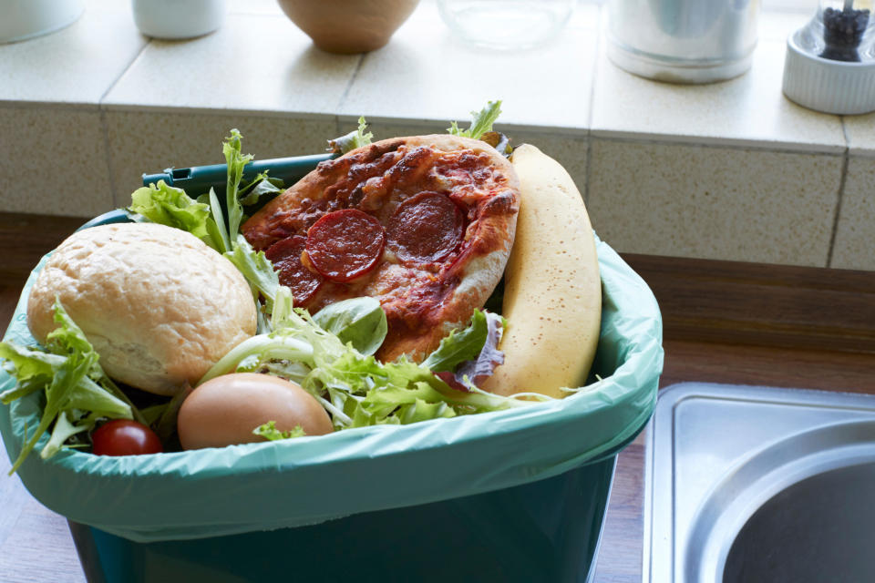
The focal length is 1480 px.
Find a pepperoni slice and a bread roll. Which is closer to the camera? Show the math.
Pepperoni slice: pixel (426, 228), depth ≈ 70.8 cm
Bread roll: pixel (146, 301), depth ≈ 61.7 cm
Depths: 61.7 < 70.8
Closer: bread roll
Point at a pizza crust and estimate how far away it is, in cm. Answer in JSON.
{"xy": [379, 197], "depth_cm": 71.9}
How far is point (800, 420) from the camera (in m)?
0.856
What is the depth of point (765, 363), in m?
0.926
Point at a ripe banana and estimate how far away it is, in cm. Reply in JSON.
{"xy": [548, 284], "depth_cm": 67.6}
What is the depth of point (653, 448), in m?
0.838
